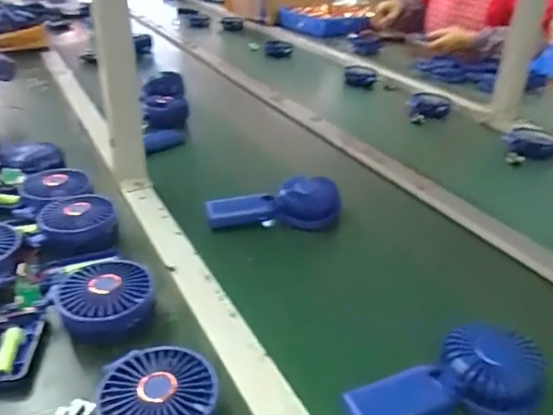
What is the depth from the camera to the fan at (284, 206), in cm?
67.3
